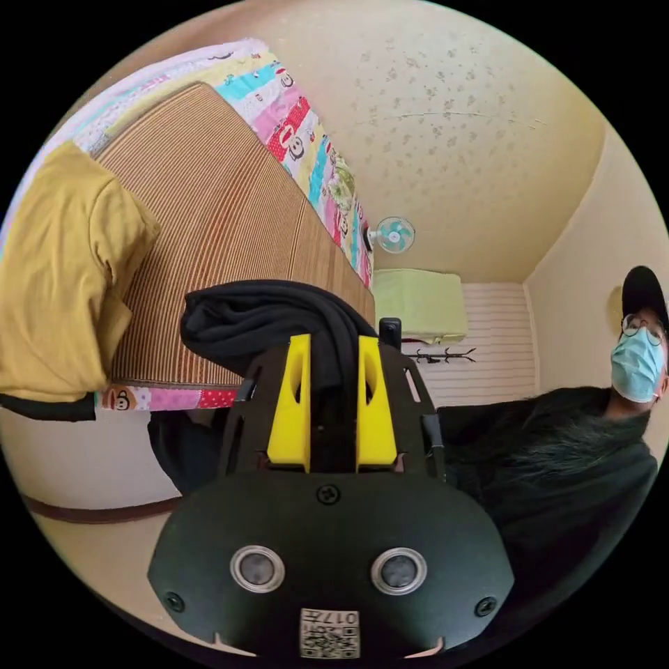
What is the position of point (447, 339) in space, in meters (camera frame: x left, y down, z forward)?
(-1.510, -0.053, 2.446)

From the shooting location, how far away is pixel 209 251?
1.174ft

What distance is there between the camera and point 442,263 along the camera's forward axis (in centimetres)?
225.8

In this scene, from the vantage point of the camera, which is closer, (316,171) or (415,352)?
(316,171)

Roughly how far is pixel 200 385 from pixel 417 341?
2.723m

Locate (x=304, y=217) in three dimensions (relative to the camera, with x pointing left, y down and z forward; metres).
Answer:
(0.138, -0.522, 0.706)

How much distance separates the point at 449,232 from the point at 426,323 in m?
1.159

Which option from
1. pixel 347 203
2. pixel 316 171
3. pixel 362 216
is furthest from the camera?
pixel 362 216

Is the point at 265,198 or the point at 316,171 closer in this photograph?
the point at 265,198

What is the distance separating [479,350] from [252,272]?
298.4 centimetres

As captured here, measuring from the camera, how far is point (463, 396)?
236.9 centimetres

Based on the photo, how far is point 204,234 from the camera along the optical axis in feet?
1.103

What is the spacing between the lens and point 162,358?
285 millimetres

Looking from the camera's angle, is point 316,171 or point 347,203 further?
point 347,203

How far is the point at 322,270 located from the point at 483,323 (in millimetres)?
2716

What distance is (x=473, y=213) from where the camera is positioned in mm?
1352

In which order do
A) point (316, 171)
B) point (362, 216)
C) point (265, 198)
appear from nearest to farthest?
point (265, 198)
point (316, 171)
point (362, 216)

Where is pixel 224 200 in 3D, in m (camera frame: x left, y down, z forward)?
(0.283, -0.355, 0.360)

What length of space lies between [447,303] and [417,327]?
56.0 cm

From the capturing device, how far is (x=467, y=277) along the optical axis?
244.9cm

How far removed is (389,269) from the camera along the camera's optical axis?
2544mm

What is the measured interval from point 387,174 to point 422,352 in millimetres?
2217

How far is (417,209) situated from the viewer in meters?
1.478
